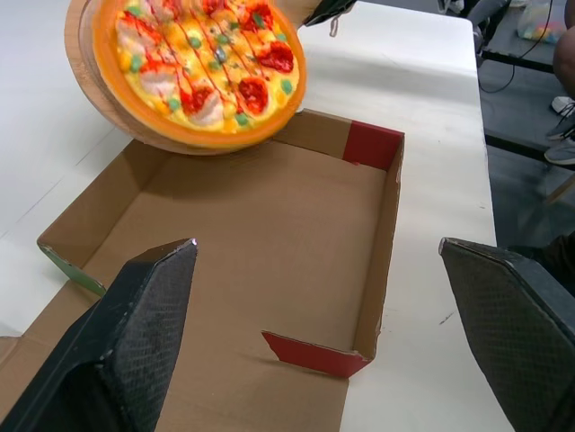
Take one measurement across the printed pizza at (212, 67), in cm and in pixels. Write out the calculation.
Physical size ≈ 14.4 cm
Edge pixels: (119, 67), (298, 67)
Apparent size = 298 − 119 = 179 px
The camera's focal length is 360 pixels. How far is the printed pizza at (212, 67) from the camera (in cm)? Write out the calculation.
Depth = focal length × physical size / apparent size = 360 × 14.4 / 179 = 29.0 cm
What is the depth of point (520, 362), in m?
0.068
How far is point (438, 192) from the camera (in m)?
0.349
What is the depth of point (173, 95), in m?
0.269
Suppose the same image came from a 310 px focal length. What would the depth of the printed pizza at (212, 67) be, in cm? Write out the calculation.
Depth = focal length × physical size / apparent size = 310 × 14.4 / 179 = 24.9 cm
